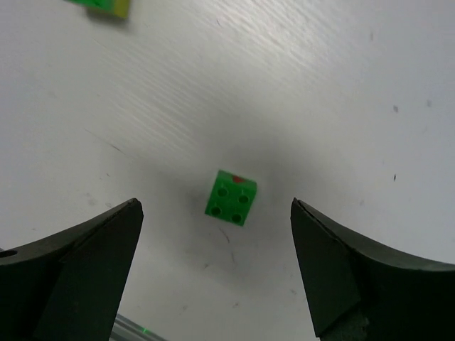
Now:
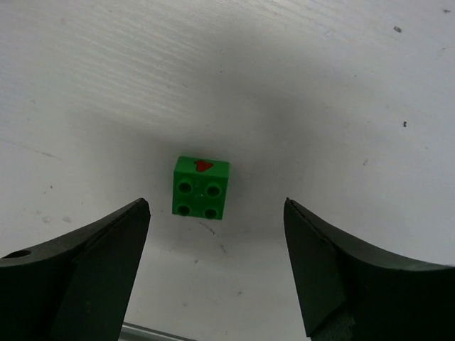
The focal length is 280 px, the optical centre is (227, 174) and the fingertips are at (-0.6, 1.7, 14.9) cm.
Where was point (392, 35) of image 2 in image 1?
[391, 112]
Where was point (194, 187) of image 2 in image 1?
[229, 193]
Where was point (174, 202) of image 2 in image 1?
[209, 203]
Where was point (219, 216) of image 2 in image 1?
[241, 222]
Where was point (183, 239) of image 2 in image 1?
[202, 242]
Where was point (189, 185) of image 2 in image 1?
[226, 191]
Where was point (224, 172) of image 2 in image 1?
[253, 187]
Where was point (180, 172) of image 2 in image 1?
[221, 179]
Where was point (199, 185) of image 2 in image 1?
[233, 193]
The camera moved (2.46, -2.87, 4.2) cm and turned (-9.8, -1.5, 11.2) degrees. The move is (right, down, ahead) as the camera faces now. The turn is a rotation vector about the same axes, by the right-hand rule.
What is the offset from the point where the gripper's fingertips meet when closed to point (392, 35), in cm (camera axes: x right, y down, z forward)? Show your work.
In image 1: (391, 112)
Lens distortion: small
Corrected for the turn = (391, 112) rotated by (9.8, 1.5, -11.2) degrees = (391, 23)
Parallax in y = 23 - 35 = -12 px
Pixels from centre = 23 - 174 = -151 px
Depth = (focal length * move down - pixels from centre * move ahead) / parallax = (280 * (-2.87) - (-151) * 4.2) / (-12) = (-803.6 - (-634.2)) / (-12) = -169.4 / (-12) = 14.1 cm
Right of the camera: about 8.4 cm
Down from the camera: about -7.1 cm
From the fingertips = (right, down, depth) - fingertips = (8.4, -7.1, 14.1) - (-0.6, 1.7, 14.9) = (9.0, -8.8, -0.8) cm
Between the fingers? no
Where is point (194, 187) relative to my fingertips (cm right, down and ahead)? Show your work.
In image 1: (229, 193)
Lens distortion: small
Corrected for the turn = (229, 193) rotated by (9.8, 1.5, -11.2) degrees = (235, 144)
Parallax in y = 144 - 187 = -43 px
Pixels from centre = 144 - 174 = -30 px
Depth = (focal length * move down - pixels from centre * move ahead) / parallax = (280 * (-2.87) - (-30) * 4.2) / (-43) = (-803.6 - (-126)) / (-43) = -677.6 / (-43) = 15.8 cm
Right of the camera = (x - centre x) * depth / focal length = (194 - 227) * 15.8 / 280 = -1.9 cm
Down from the camera = (y - centre y) * depth / focal length = (187 - 174) * 15.8 / 280 = 0.7 cm
From the fingertips = (right, down, depth) - fingertips = (-1.9, 0.7, 15.8) - (-0.6, 1.7, 14.9) = (-1.3, -1.0, 0.9) cm
Between the fingers? maybe
